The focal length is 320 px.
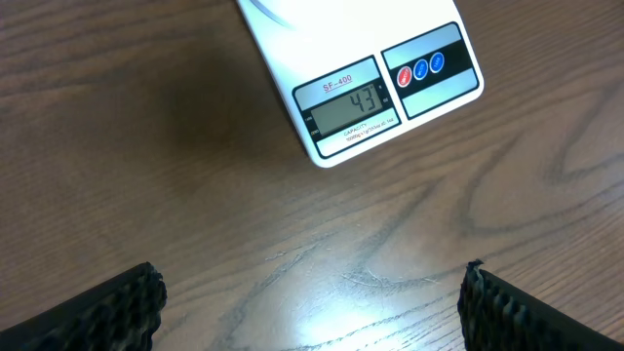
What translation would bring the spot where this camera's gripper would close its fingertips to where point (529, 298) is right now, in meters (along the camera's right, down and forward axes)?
(0.051, -0.005, -0.022)

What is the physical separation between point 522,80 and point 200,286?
311 millimetres

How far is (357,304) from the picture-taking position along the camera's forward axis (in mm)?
241

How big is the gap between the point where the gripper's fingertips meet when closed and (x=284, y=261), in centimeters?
14.6

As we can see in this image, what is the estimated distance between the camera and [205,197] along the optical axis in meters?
0.233

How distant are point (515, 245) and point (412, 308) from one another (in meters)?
0.102

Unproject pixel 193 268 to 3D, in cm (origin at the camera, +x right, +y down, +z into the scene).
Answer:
(-8.8, 6.7, 22.8)

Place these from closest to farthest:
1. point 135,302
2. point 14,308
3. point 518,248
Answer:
point 135,302, point 14,308, point 518,248

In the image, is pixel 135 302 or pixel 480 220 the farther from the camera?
pixel 480 220

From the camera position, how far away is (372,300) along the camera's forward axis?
243 millimetres

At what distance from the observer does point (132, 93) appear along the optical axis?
231 millimetres

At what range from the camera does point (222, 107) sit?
0.238 meters

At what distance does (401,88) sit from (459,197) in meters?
0.100

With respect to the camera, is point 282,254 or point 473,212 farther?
point 473,212

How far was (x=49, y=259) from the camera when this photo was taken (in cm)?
21.8

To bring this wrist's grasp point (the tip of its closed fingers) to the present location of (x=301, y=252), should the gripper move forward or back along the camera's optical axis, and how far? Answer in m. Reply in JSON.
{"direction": "forward", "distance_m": 0.143}

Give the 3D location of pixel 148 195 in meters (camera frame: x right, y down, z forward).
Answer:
(-0.120, 0.014, 0.228)

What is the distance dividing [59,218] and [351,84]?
0.228 meters

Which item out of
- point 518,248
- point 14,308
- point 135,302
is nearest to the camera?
point 135,302

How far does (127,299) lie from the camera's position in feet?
0.266

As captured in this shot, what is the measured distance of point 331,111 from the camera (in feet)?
0.751

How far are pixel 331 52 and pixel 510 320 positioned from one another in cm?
20.0

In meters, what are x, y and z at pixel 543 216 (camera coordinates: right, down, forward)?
(0.193, 0.035, 0.265)

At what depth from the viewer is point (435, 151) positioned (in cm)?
25.6

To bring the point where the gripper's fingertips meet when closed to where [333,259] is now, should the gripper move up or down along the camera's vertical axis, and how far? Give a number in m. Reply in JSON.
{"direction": "down", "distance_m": 0.030}

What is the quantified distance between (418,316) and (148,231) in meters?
0.213
